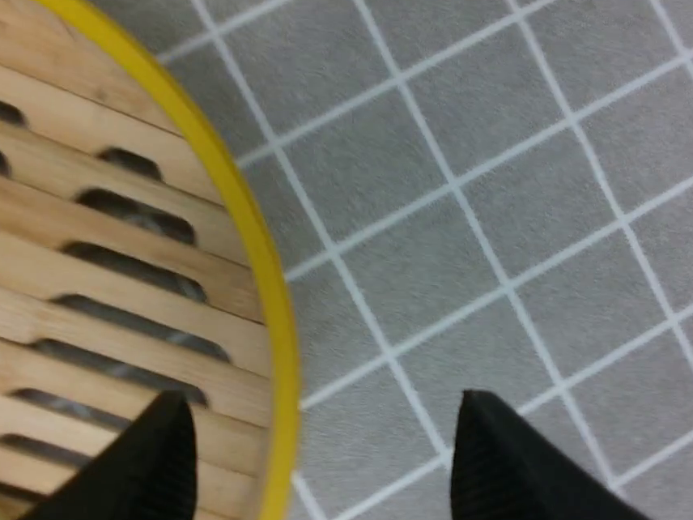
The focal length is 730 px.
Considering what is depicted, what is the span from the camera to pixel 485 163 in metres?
0.248

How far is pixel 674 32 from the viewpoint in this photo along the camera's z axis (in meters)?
0.261

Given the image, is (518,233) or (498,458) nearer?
(498,458)

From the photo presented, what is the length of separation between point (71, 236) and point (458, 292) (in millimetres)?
124

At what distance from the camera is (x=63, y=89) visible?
7.74 inches

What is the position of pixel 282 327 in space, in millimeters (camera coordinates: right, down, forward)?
(-16, 17, 182)

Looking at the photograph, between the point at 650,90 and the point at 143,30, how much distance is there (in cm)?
17.2

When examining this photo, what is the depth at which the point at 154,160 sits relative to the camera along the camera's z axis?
0.203 metres

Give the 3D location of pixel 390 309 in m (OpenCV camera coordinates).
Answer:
(0.015, 0.016, 0.242)

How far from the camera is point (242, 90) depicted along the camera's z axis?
0.233 m

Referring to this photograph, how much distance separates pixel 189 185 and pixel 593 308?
0.144 metres

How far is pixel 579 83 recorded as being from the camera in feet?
0.835

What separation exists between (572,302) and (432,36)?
0.102m

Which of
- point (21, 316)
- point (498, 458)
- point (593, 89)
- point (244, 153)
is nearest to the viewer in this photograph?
point (498, 458)

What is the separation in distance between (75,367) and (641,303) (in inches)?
7.39

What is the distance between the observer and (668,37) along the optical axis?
26.1cm

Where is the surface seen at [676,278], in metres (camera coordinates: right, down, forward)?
(0.115, 0.006, 0.262)

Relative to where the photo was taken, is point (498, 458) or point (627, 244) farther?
point (627, 244)

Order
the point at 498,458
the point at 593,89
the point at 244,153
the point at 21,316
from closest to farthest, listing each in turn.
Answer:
the point at 498,458 → the point at 21,316 → the point at 244,153 → the point at 593,89

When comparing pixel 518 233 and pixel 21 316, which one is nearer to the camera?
pixel 21 316

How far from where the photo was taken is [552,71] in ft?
0.830

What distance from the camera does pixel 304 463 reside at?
0.236 metres

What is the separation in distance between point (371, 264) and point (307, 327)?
30 millimetres
